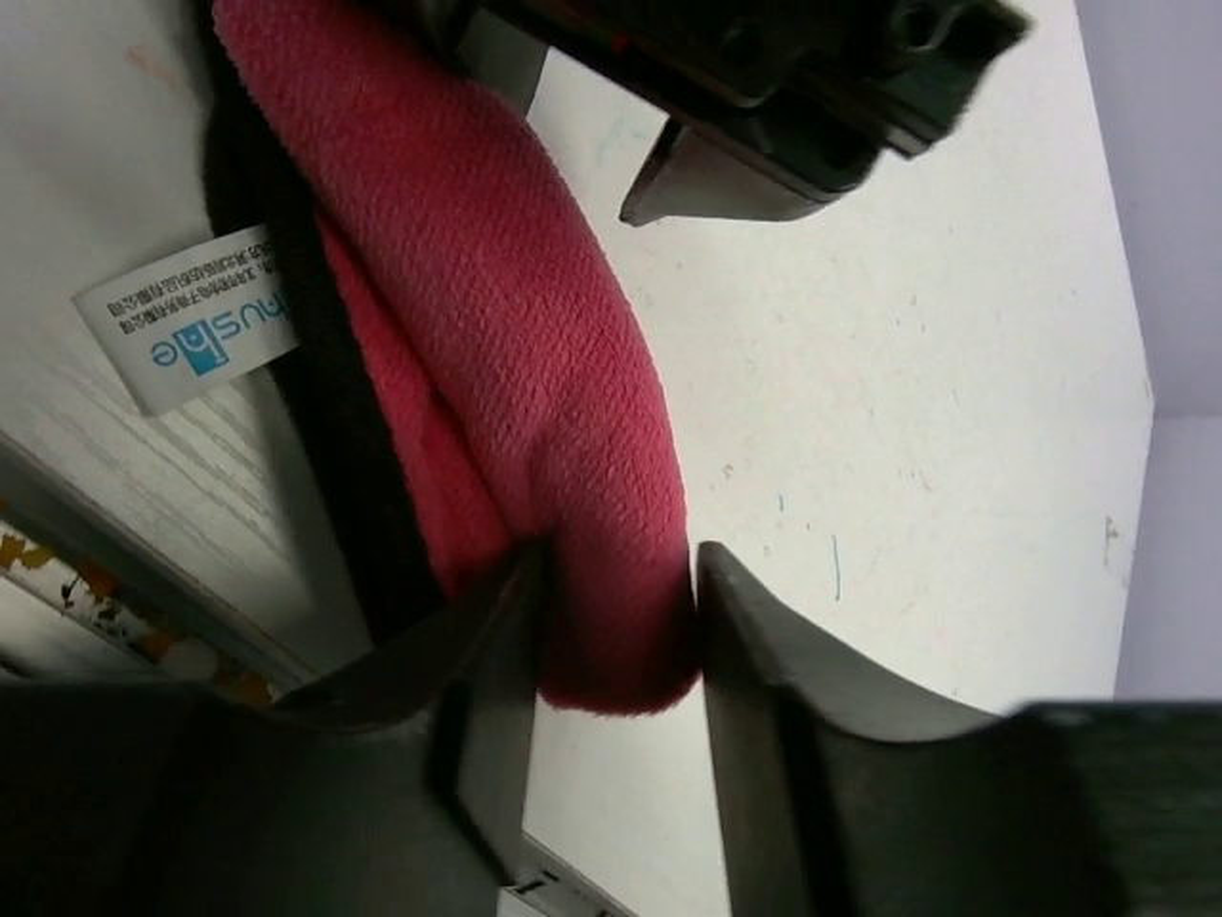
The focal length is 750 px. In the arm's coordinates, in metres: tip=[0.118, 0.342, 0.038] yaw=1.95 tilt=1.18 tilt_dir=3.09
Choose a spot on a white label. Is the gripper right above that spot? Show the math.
White label: at (193, 319)
Spot straight below the gripper: (619, 560)
Error right in the picture ≈ -0.072 m
Error up in the picture ≈ 0.040 m
Picture right, in the arm's axes = (cos(yaw), sin(yaw)) = (cos(1.95), sin(1.95)) = (-0.370, 0.929)
Picture up, in the arm's axes = (-sin(yaw), cos(yaw)) = (-0.929, -0.370)
Move = error right · picture right + error up · picture up = -0.072 · (-0.370, 0.929) + 0.040 · (-0.929, -0.370) = (-0.011, -0.082) m
New position = tip + move = (0.118, 0.342) + (-0.011, -0.082) = (0.107, 0.260) m
Length of the move = √((-0.011)² + (-0.082)²) = 0.083 m
Lined up (within 0.02 m)? 0.083 ≥ 0.02, so no
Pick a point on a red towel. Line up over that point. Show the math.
Red towel: at (503, 344)
Spot straight below the gripper: (619, 560)
Error right in the picture ≈ -0.038 m
Error up in the picture ≈ 0.034 m
Picture right, in the arm's axes = (cos(yaw), sin(yaw)) = (cos(1.95), sin(1.95)) = (-0.370, 0.929)
Picture up, in the arm's axes = (-sin(yaw), cos(yaw)) = (-0.929, -0.370)
Move = error right · picture right + error up · picture up = -0.038 · (-0.370, 0.929) + 0.034 · (-0.929, -0.370) = (-0.018, -0.048) m
New position = tip + move = (0.118, 0.342) + (-0.018, -0.048) = (0.100, 0.294) m
Length of the move = √((-0.018)² + (-0.048)²) = 0.051 m
Lined up before the move (within 0.02 m)? 0.051 ≥ 0.02, so no
